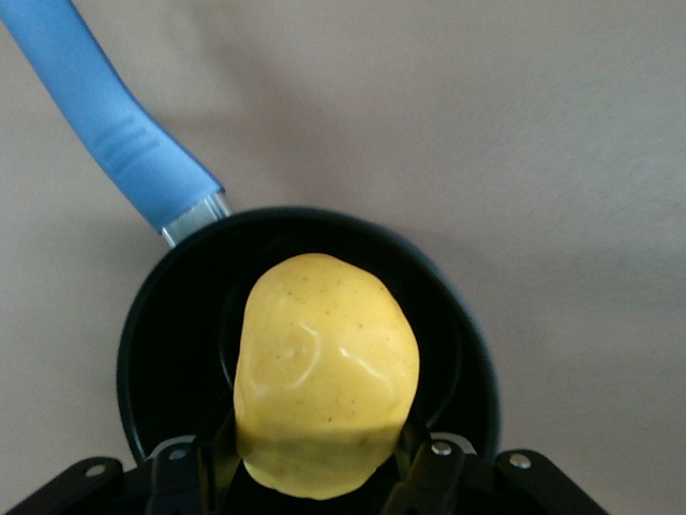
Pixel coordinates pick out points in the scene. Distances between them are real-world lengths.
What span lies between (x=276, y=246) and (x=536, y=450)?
0.190 m

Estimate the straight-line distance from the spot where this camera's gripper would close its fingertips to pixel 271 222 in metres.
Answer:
0.077

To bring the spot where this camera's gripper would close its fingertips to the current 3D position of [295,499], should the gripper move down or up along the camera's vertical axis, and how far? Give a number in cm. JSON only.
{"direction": "down", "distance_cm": 4.9}

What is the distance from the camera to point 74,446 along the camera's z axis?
30.8 centimetres

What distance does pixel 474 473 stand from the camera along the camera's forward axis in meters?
0.110

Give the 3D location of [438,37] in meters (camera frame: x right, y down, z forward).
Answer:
(0.050, -0.120, 0.223)

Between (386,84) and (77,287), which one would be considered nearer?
(386,84)

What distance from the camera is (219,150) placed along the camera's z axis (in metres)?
0.255

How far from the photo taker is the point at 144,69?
0.260m

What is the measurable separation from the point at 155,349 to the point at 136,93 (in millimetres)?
167

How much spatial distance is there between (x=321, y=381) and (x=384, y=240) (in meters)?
0.079

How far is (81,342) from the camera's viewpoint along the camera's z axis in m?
0.295

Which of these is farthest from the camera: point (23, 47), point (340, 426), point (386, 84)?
point (386, 84)

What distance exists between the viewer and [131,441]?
7.45 inches

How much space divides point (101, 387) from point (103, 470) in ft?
0.749

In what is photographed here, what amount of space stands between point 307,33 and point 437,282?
0.163 m

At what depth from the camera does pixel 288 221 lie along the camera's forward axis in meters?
0.167

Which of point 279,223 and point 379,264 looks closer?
point 279,223

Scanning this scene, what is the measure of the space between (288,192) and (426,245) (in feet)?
0.286

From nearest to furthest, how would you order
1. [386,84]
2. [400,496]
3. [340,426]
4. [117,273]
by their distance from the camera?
[400,496] < [340,426] < [386,84] < [117,273]

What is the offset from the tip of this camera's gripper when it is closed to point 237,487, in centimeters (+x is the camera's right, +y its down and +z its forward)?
(-3.6, 3.9, 1.5)

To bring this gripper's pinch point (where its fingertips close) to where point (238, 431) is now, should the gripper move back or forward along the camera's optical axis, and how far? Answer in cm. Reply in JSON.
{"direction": "back", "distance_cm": 2.9}

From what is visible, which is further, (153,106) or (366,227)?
(153,106)

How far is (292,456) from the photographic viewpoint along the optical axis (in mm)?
133

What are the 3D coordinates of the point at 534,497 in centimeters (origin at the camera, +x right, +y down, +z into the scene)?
(4.2, 5.3, 9.2)

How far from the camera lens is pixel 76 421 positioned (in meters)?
0.305

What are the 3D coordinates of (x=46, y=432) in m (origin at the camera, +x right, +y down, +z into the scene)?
(-0.227, 0.132, 0.312)
